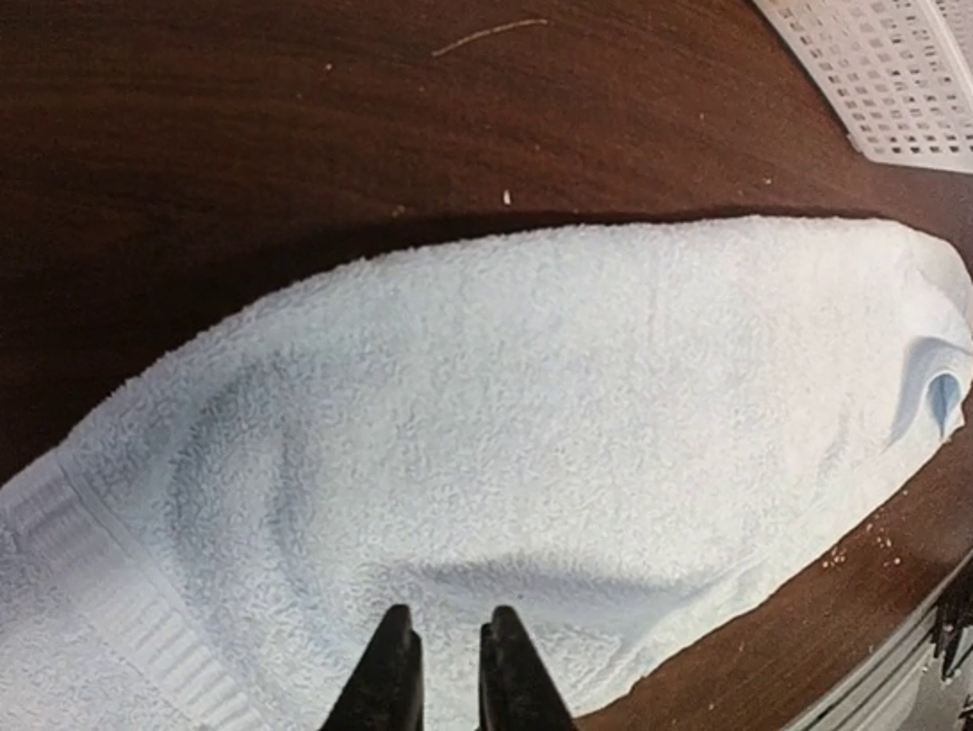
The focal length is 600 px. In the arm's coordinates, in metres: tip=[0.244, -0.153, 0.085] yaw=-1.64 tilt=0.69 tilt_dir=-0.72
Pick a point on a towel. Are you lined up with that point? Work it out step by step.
Towel: pixel (605, 428)
Going straight down, the gripper lands at: (335, 537)
Offset right in the picture: about 0.094 m
Offset up in the picture: about 0.028 m
Picture right, in the arm's axes = (cos(yaw), sin(yaw)) = (cos(-1.64), sin(-1.64)) = (-0.069, -0.998)
Picture up, in the arm's axes = (-sin(yaw), cos(yaw)) = (0.998, -0.069)
Move = offset right * picture right + offset up * picture up = 0.094 * (-0.069, -0.998) + 0.028 * (0.998, -0.069) = (0.021, -0.096) m
Target = tip + move = (0.244, -0.153) + (0.021, -0.096) = (0.265, -0.249) m
Distance to move = sqrt(0.021^2 + (-0.096)^2) = 0.098 m
Lined up (within 0.02 m)? 0.098 >= 0.02, so no
